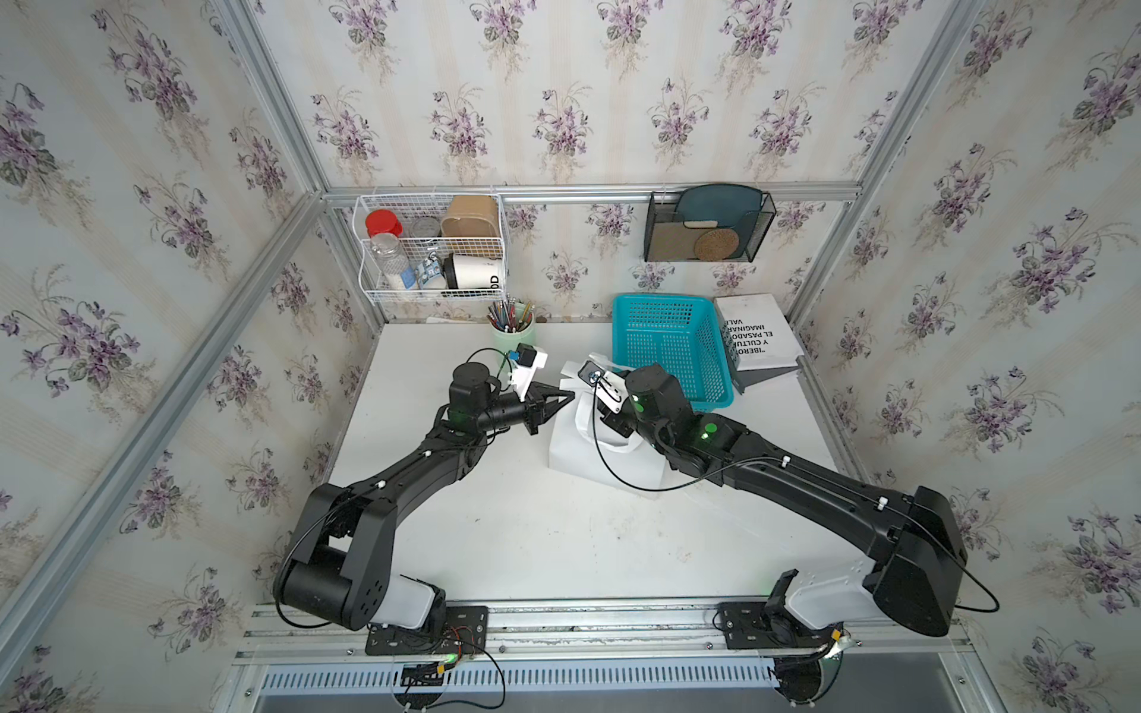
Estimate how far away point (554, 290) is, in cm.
120.4
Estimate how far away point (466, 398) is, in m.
0.655
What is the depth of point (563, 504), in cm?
90.2
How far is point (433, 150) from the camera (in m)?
0.917
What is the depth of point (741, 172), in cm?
96.9
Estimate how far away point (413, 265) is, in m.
0.956
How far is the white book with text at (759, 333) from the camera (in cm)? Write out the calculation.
Actual size ≈ 20.6 cm
Edges: (744, 298), (774, 368)
Size in the image = √((774 - 744)² + (368 - 298)²) = 76 px
Focal length ≈ 430 px
Distance = focal length · actual size / size in the image = 430 · 20.6 / 76 = 116.6 cm
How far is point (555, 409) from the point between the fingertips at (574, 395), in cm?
4.5
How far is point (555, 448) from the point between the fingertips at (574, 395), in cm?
13.3
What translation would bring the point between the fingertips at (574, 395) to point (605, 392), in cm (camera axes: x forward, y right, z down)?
-16.5, 4.6, -1.8
